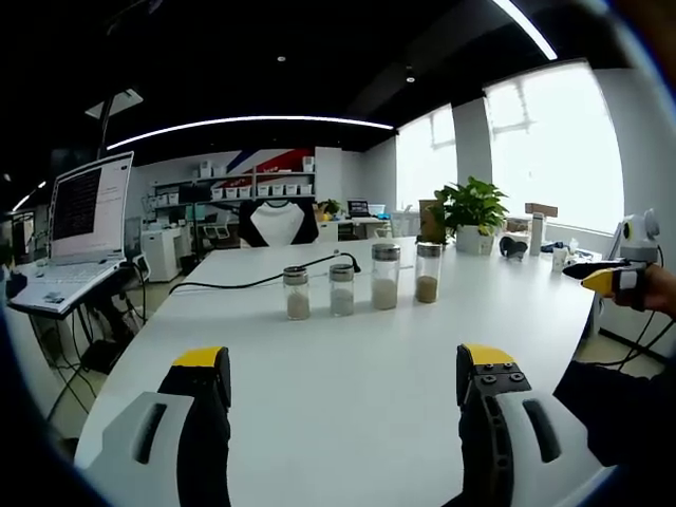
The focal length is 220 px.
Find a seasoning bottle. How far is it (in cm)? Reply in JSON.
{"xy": [341, 274], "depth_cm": 38.2}
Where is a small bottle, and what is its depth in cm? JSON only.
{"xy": [428, 263], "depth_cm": 42.4}
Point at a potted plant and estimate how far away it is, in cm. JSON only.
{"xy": [475, 211], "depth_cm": 87.5}
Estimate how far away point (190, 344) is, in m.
0.263
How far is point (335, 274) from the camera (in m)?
0.383
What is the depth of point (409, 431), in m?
0.149
